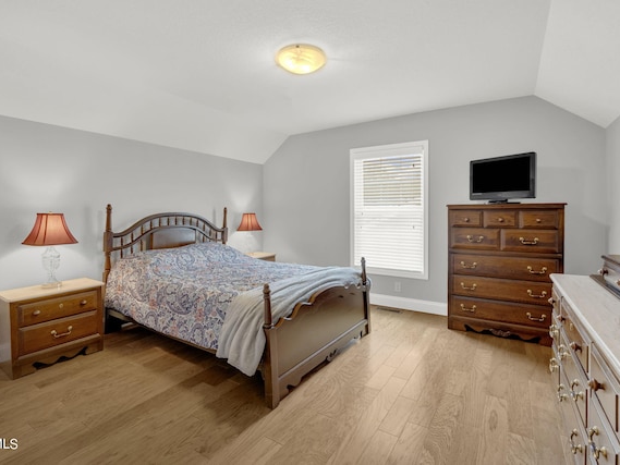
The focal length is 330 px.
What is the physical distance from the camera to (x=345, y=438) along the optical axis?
6.41ft

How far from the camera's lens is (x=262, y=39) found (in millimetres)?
2418

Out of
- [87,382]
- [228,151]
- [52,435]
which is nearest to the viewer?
[52,435]

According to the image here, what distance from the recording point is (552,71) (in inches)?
110

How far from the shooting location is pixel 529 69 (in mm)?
2924

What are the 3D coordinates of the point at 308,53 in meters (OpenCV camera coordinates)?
(-0.01, -1.37, 2.54)

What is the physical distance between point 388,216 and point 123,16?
11.5ft

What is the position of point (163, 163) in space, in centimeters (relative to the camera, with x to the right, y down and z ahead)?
(-188, -88, 426)

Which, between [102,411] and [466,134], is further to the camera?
[466,134]

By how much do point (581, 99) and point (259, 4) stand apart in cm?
290

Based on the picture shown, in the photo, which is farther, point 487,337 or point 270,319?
point 487,337

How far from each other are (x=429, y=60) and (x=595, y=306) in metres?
2.21

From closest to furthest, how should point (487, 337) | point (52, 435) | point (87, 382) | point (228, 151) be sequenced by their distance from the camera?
1. point (52, 435)
2. point (87, 382)
3. point (487, 337)
4. point (228, 151)

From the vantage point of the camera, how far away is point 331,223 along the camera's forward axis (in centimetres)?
500

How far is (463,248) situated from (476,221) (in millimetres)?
316

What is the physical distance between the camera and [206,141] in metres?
4.57

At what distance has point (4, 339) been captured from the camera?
2708mm

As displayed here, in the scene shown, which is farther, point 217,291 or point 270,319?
point 217,291

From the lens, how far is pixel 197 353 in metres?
3.16

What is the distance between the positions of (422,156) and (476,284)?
1727 millimetres

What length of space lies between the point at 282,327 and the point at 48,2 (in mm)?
2484

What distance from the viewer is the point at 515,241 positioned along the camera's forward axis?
3.26 m

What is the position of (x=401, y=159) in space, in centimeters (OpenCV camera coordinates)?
(122, -97, 440)
